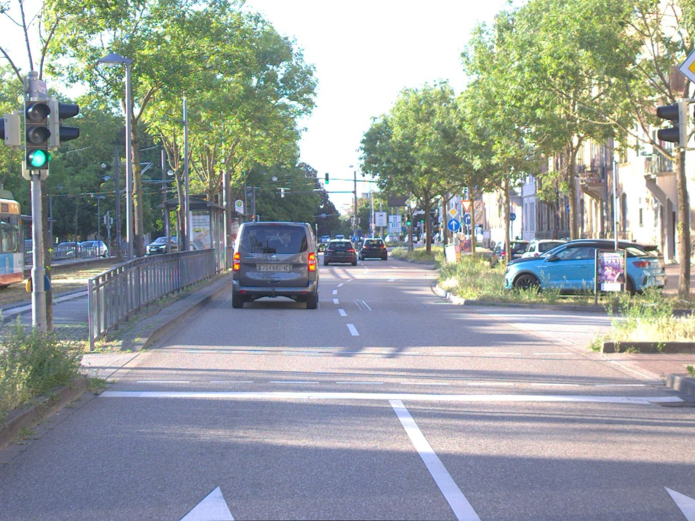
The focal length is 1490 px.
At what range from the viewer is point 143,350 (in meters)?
20.0

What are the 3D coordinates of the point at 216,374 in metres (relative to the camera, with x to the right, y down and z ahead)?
(-1.48, 1.28, 16.75)

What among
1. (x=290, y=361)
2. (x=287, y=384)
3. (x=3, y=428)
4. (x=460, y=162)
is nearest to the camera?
(x=3, y=428)

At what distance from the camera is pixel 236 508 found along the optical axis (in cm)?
860

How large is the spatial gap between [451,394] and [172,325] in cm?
900

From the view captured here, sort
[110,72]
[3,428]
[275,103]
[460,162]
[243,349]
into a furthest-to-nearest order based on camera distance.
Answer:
[460,162], [275,103], [110,72], [243,349], [3,428]

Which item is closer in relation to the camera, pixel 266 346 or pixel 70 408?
pixel 70 408

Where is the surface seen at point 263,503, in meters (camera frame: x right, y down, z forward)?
(-0.50, 1.43, 8.81)

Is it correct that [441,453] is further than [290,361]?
No

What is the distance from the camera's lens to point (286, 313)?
98.2 feet

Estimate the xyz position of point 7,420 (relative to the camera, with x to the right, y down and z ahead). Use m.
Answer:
(-2.34, 1.09, 10.21)

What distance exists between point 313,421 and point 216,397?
2140mm

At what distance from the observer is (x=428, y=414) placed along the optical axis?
13.3 metres

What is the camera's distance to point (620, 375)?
17.2 meters

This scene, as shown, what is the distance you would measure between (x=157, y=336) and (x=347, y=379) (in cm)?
571

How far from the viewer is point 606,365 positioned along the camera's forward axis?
1847 cm

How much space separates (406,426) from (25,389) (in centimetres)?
315

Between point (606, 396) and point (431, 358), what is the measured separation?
456cm

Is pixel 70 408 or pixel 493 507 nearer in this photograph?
pixel 493 507

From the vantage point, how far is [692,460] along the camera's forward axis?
10660 mm

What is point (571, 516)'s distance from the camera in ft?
27.8

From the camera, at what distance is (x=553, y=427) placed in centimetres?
1247

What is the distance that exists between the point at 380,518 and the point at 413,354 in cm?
1163
